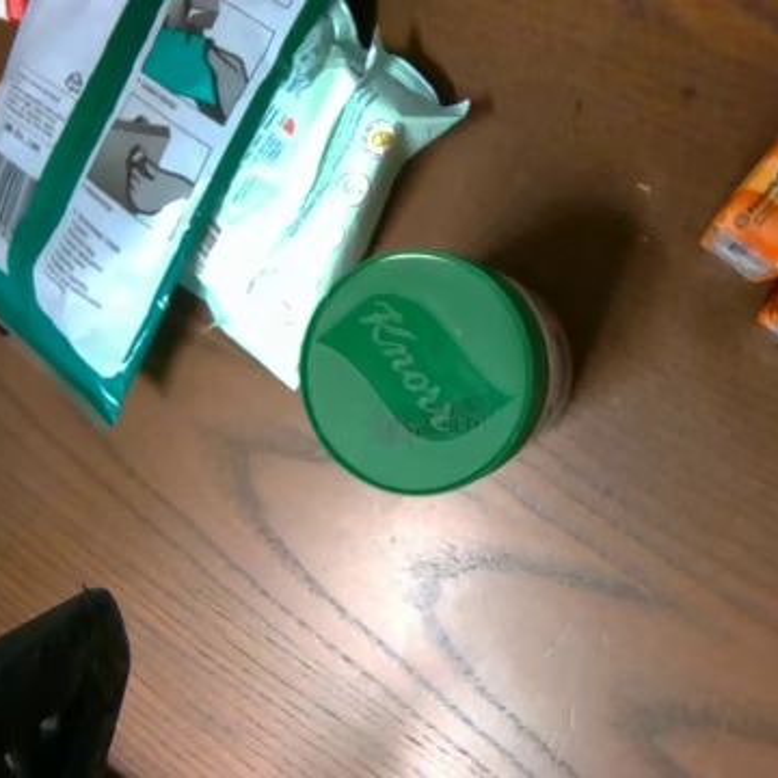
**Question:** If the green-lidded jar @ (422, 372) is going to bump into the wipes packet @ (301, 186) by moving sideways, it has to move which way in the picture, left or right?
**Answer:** left

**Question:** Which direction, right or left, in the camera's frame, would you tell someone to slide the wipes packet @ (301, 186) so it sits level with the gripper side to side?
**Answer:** right

